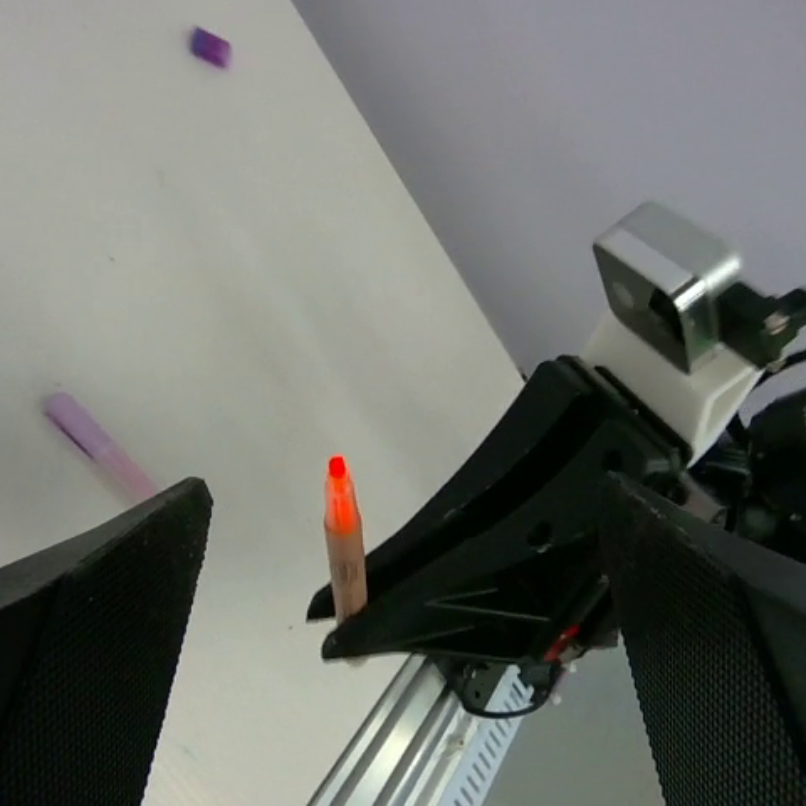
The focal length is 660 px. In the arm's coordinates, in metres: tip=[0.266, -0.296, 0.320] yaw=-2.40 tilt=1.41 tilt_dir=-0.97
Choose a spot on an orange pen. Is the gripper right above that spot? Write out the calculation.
Orange pen: pixel (341, 507)
Spot straight below the gripper: (27, 637)
Gap right in the picture: about 0.012 m
Gap up in the picture: about 0.008 m
Picture right, in the arm's axes = (cos(yaw), sin(yaw)) = (cos(-2.40), sin(-2.40)) = (-0.737, -0.675)
Picture up, in the arm's axes = (-sin(yaw), cos(yaw)) = (0.675, -0.737)
Move = gap right * picture right + gap up * picture up = 0.012 * (-0.737, -0.675) + 0.008 * (0.675, -0.737) = (-0.003, -0.014) m
New position = tip + move = (0.266, -0.296) + (-0.003, -0.014) = (0.263, -0.310) m
Length of the move = sqrt((-0.003)^2 + (-0.014)^2) = 0.014 m
Lined up (within 0.02 m)? 0.014 < 0.02, so yes
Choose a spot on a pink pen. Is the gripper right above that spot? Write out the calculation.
Pink pen: pixel (62, 407)
Spot straight below the gripper: (27, 637)
Gap right in the picture: about -0.016 m (as if seen from straight overhead; perspective puts the point's pixel right of the landing spot)
Gap up in the picture: about 0.127 m
Picture right, in the arm's axes = (cos(yaw), sin(yaw)) = (cos(-2.40), sin(-2.40)) = (-0.737, -0.675)
Picture up, in the arm's axes = (-sin(yaw), cos(yaw)) = (0.675, -0.737)
Move = gap right * picture right + gap up * picture up = -0.016 * (-0.737, -0.675) + 0.127 * (0.675, -0.737) = (0.098, -0.083) m
New position = tip + move = (0.266, -0.296) + (0.098, -0.083) = (0.364, -0.379) m
Length of the move = sqrt(0.098^2 + (-0.083)^2) = 0.128 m
Lined up (within 0.02 m)? 0.128 >= 0.02, so no
